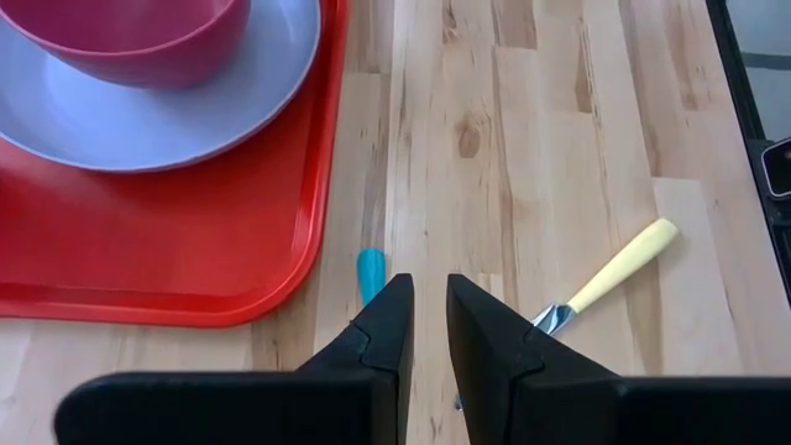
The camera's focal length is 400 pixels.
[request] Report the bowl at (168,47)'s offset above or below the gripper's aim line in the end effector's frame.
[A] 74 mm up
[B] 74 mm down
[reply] A
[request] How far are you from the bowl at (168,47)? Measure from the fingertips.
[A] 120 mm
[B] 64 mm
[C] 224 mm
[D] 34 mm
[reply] C
